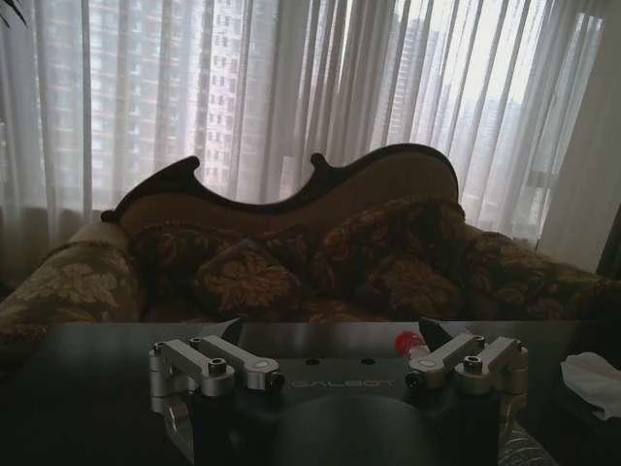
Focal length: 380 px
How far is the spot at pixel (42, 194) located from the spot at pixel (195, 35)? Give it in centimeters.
115.2 centimeters
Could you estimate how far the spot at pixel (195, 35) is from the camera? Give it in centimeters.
195.3 centimeters
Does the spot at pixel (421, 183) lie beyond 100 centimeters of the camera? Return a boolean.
True
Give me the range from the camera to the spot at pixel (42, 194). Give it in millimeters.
1985 millimeters
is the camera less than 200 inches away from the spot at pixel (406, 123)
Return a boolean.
True
